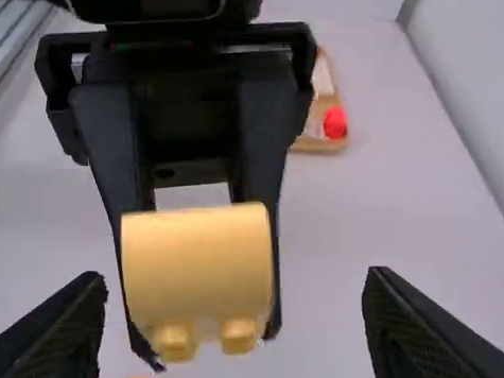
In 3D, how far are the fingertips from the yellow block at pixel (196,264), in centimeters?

Around 1.4 cm

